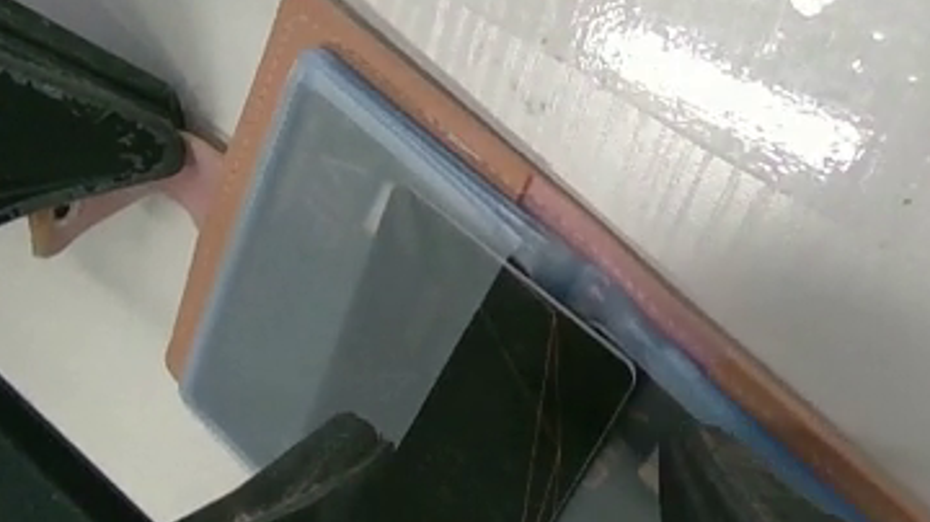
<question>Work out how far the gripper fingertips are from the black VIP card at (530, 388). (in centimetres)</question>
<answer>2.5 centimeters.</answer>
